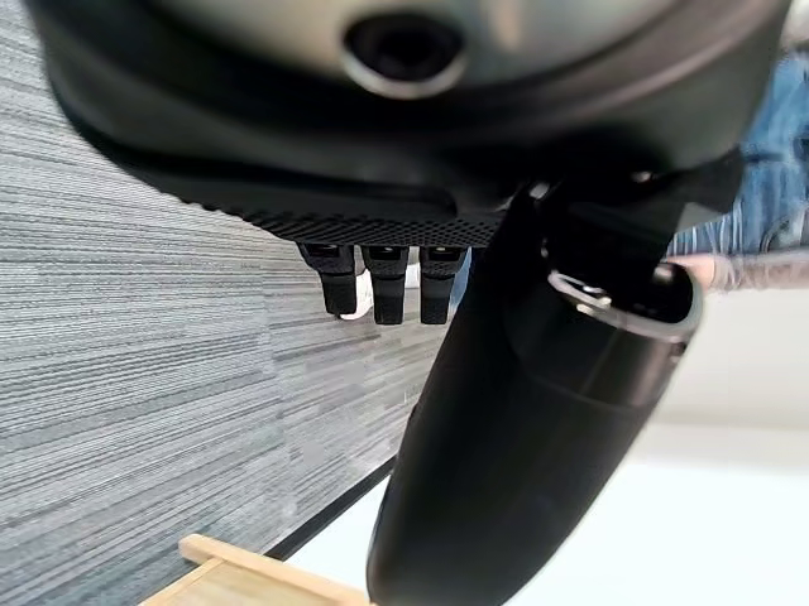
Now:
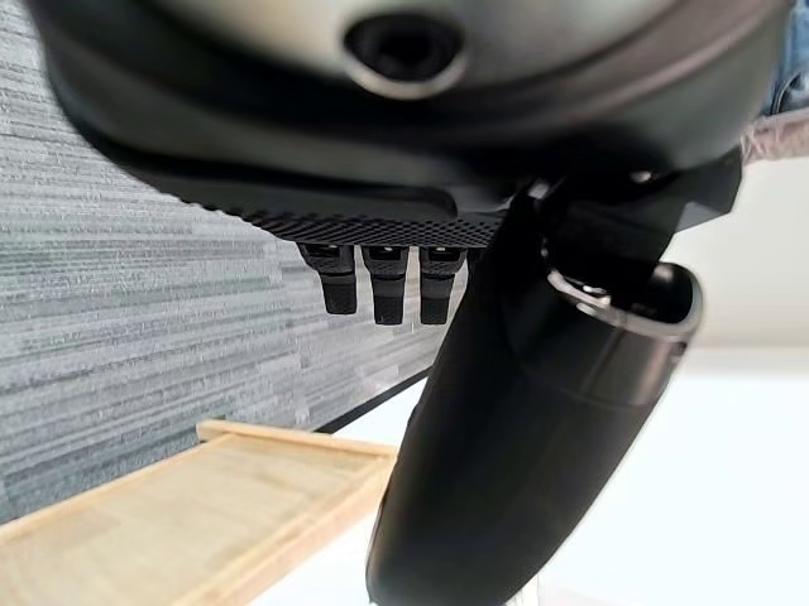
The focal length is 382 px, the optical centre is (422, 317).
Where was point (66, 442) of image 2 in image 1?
[43, 581]
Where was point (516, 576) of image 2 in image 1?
on the gripper
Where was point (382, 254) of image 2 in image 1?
on the gripper
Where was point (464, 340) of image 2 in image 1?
on the gripper
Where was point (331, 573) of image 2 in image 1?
out of view
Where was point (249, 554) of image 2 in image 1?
out of view
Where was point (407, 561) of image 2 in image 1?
on the gripper
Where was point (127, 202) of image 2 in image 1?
[118, 314]
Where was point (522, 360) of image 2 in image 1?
on the gripper
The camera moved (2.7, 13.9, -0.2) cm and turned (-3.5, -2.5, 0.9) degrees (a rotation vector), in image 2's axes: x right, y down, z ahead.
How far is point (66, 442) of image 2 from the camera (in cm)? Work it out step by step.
Same point in image 1: (43, 581)
Lens distortion: too large to triangulate
Depth by eye: about 49.9 cm
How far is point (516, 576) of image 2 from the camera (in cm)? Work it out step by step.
Same point in image 1: it moves with the camera, so can't triangulate
Depth by eye: about 6.5 cm
